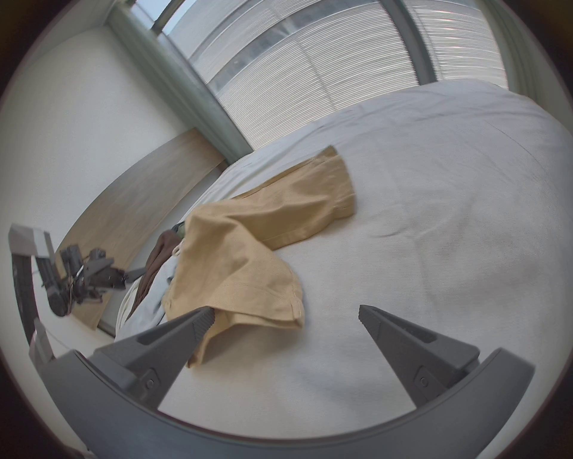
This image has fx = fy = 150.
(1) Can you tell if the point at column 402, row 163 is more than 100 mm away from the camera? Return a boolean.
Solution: true
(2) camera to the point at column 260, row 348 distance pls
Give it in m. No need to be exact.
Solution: 0.12 m
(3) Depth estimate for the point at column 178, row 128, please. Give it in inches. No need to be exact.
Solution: 38 in
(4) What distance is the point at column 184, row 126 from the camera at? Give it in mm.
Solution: 1008 mm
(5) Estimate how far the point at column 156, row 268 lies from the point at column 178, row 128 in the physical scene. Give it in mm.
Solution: 1234 mm
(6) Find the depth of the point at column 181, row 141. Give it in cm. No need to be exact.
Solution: 94 cm
